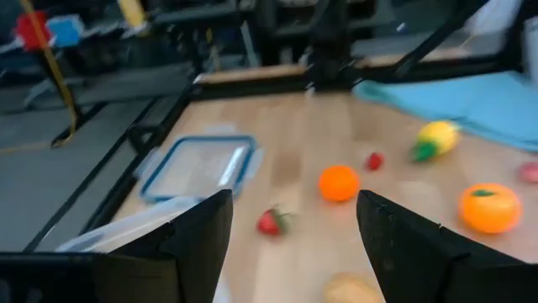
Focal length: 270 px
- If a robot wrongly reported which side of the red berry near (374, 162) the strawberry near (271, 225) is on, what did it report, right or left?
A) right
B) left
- A) right
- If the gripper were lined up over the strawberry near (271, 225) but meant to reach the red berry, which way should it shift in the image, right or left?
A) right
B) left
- A) right
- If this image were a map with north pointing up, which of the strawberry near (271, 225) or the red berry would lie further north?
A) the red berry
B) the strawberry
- A) the red berry
